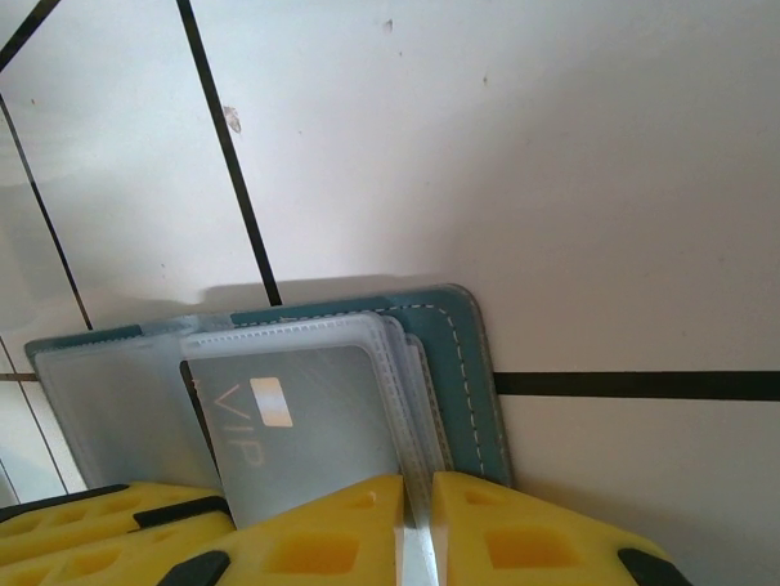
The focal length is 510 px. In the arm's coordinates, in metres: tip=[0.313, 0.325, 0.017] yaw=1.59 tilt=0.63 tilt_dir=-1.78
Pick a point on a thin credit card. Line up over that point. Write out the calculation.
Thin credit card: at (292, 420)
Where the gripper would land: (422, 498)
Gap right in the image ≈ -0.028 m
Gap up in the image ≈ 0.010 m
Image right, in the arm's axes = (cos(yaw), sin(yaw)) = (cos(1.59), sin(1.59)) = (-0.019, 1.000)
Image up, in the arm's axes = (-sin(yaw), cos(yaw)) = (-1.000, -0.019)
Move = gap right × image right + gap up × image up = -0.028 × (-0.019, 1.000) + 0.010 × (-1.000, -0.019) = (-0.009, -0.028) m
Target = tip + move = (0.313, 0.325) + (-0.009, -0.028) = (0.304, 0.297) m
Distance to move = √((-0.009)² + (-0.028)²) = 0.029 m
Already lined up (within 0.02 m)? 0.029 ≥ 0.02, so no
